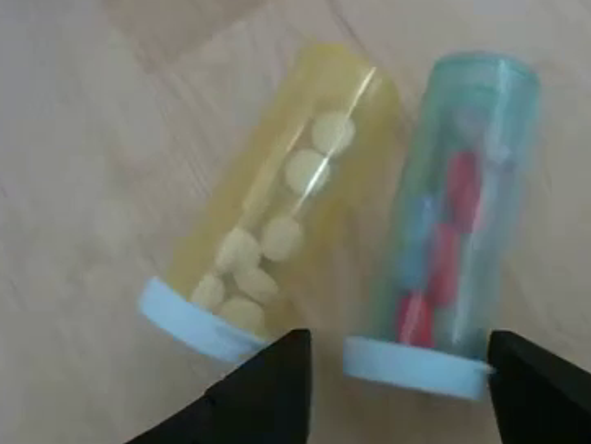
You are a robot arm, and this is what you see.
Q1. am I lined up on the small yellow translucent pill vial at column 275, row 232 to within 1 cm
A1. no

